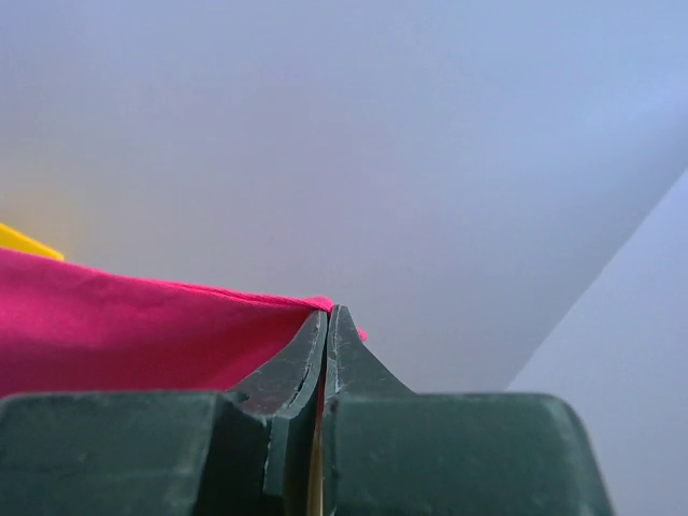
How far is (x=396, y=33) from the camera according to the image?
63.9 cm

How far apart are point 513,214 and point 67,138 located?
84.5cm

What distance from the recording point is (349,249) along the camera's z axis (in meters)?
0.787

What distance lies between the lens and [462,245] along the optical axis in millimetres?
745

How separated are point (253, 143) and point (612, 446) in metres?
0.799

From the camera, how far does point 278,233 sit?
31.58 inches

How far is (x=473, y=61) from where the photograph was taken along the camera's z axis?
0.634 m

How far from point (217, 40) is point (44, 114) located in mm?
396

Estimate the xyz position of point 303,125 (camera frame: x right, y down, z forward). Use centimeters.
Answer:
(-7.1, -23.0, 71.8)

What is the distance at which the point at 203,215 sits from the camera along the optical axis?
820mm

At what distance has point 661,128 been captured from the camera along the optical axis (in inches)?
24.23

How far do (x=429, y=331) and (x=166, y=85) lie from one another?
0.655 meters

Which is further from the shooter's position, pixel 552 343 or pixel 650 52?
pixel 552 343

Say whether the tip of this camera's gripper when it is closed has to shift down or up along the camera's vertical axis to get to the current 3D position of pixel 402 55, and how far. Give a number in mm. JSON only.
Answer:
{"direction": "up", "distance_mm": 335}

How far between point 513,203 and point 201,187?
559 mm

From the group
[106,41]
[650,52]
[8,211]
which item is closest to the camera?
[650,52]

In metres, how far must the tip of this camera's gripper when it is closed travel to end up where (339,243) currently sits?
0.639

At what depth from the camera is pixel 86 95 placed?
0.774 m

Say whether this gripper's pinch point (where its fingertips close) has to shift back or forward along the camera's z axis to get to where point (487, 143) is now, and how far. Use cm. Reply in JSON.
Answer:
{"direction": "forward", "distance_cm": 52.5}

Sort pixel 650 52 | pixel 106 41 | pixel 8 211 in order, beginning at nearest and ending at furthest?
pixel 650 52, pixel 106 41, pixel 8 211

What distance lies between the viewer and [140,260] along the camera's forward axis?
0.893m

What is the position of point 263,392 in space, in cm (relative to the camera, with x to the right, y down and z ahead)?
(-1.5, 2.4, 7.7)

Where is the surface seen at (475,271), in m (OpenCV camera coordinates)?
(0.232, 0.018, 0.759)

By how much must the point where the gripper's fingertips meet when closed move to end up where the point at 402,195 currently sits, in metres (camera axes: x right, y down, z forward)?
(0.103, -0.133, 0.583)

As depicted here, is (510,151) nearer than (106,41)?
Yes

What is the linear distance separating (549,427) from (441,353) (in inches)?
32.72

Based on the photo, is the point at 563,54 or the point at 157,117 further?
the point at 157,117
